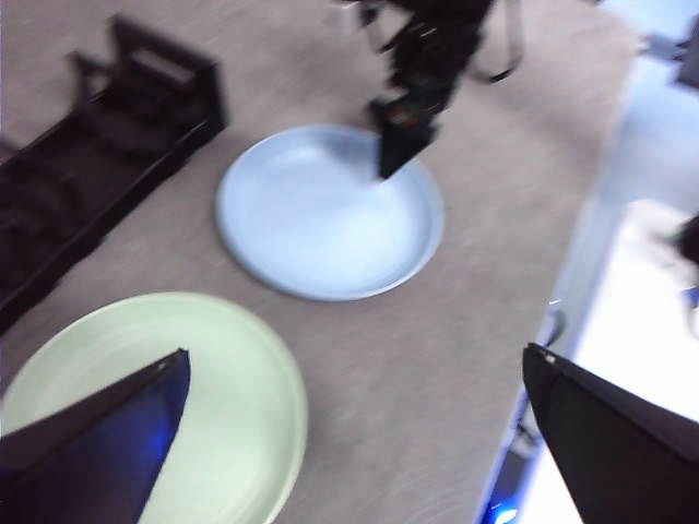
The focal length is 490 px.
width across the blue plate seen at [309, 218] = 20.6 cm.
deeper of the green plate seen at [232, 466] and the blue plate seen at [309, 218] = The blue plate.
